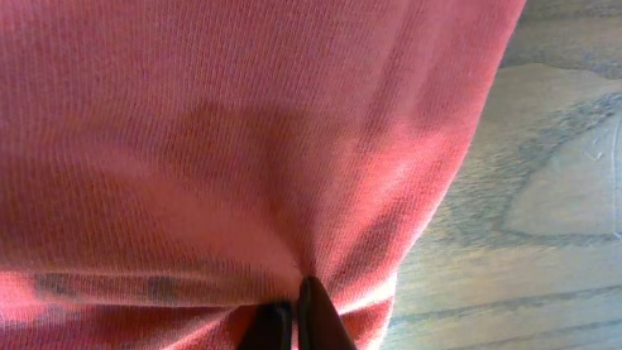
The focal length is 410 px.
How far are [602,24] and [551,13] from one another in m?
0.014

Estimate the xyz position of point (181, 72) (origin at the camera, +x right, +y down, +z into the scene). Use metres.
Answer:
(-0.027, -0.021, 0.084)

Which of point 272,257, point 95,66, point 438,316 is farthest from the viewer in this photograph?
point 438,316

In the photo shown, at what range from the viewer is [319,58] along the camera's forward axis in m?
0.088

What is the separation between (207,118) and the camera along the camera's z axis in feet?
0.292

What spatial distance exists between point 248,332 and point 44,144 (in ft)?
0.190

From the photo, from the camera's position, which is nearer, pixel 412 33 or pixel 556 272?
pixel 412 33

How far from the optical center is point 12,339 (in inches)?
3.93

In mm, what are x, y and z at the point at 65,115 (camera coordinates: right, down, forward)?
(-51, -12, 82)

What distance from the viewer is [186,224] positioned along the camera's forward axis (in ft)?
0.312

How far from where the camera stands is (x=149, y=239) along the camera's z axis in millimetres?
93

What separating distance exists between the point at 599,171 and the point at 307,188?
0.284 ft

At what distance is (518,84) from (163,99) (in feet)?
0.281

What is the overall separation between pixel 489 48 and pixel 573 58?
0.024 metres

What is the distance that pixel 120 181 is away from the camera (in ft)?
0.293

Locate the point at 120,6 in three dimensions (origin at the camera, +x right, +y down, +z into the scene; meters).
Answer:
(-0.037, -0.033, 0.077)

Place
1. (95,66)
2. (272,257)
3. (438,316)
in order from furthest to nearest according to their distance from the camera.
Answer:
(438,316) → (272,257) → (95,66)

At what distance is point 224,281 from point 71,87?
0.055m

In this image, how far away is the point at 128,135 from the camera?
0.087 metres

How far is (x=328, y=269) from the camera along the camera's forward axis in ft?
0.350

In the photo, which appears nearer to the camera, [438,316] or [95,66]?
[95,66]

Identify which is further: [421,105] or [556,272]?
[556,272]

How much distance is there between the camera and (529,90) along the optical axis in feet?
0.345
